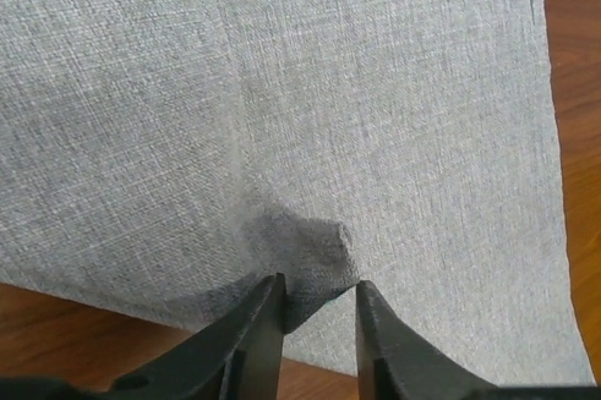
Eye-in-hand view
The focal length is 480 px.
Counting only the direction the gripper points, the cloth at (200,103) is ahead of the jaw tips by 4.4 cm.
To line the gripper up with the cloth at (200,103), it needs to move 3.7 cm to the left.
